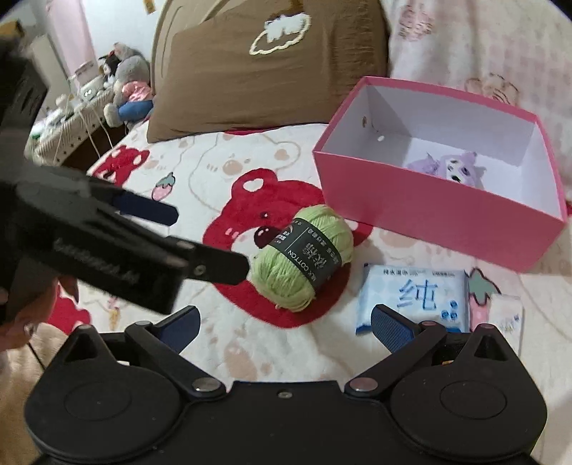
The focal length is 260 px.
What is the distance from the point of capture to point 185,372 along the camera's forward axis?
0.199 ft

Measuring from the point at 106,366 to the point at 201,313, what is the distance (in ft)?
0.883

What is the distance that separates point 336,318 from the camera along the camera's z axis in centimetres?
27.7

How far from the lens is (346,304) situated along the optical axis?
0.283 meters

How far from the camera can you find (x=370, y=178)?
0.257m

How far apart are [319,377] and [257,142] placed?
1.396 ft

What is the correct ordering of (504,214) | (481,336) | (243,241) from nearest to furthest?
(481,336) < (504,214) < (243,241)

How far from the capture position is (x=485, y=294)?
235mm

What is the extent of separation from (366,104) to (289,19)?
239 millimetres

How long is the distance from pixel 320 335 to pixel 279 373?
0.060 meters

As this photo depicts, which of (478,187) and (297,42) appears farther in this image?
(297,42)

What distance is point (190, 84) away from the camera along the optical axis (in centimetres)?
53.3

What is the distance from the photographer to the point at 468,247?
0.255 metres

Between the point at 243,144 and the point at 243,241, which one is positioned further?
the point at 243,144

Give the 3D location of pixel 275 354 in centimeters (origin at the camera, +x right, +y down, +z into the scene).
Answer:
(-1.1, 11.3, 26.7)

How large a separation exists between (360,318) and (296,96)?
1.308ft

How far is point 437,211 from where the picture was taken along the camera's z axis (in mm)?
240

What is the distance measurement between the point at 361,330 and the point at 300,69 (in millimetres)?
438

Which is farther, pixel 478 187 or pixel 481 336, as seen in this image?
pixel 478 187

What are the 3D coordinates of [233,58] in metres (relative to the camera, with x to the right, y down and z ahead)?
(-0.112, -0.412, 0.468)

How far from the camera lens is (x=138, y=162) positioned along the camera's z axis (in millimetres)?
607

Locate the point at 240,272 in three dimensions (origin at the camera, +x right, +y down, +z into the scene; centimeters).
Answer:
(-2.7, 1.5, 15.9)

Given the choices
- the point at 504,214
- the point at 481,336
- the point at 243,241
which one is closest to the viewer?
the point at 481,336
